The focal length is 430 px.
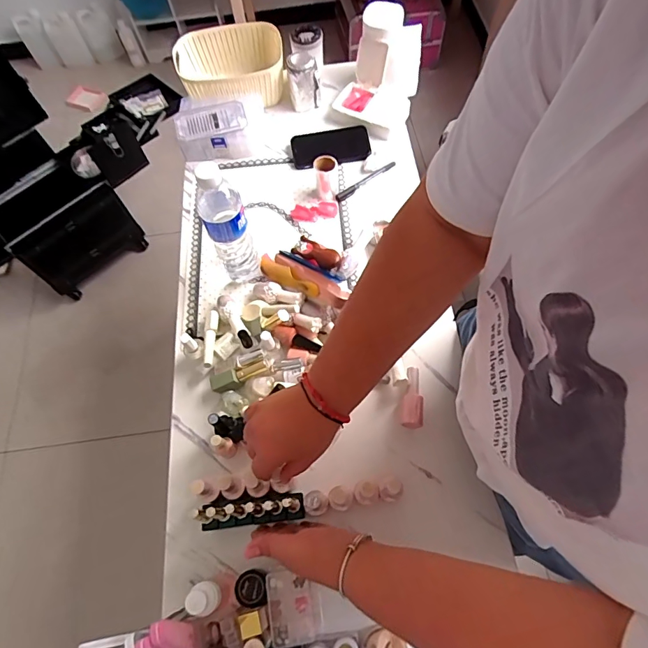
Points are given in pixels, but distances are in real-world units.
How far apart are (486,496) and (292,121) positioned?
78.1cm

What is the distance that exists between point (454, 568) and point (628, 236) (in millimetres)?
317

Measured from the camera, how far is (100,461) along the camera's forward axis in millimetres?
1365

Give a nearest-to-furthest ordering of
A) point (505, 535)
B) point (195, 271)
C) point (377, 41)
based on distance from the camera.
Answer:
point (505, 535), point (195, 271), point (377, 41)

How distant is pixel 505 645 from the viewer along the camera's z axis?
1.035 feet

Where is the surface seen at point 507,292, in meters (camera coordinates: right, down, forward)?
(0.155, -0.026, 0.365)

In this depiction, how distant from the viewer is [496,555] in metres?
0.530

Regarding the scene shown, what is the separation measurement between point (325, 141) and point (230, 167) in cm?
19.3

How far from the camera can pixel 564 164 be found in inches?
9.78

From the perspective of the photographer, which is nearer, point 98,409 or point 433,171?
point 433,171

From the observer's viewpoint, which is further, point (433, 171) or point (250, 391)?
point (250, 391)

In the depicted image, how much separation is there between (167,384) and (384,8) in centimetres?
118.0

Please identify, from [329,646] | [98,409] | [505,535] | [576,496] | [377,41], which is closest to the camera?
[576,496]

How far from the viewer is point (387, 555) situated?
16.07 inches

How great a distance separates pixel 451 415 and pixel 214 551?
0.370 meters

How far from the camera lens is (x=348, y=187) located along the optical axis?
0.807m

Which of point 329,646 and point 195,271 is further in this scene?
point 195,271

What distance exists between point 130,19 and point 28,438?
5.979 ft

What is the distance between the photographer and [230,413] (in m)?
0.622

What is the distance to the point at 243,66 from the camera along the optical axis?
3.232ft

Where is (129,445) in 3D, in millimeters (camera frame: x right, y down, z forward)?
(-621, 388, 1390)

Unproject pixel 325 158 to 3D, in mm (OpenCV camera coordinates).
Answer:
(2, -285, 756)

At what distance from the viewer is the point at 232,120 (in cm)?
82.3
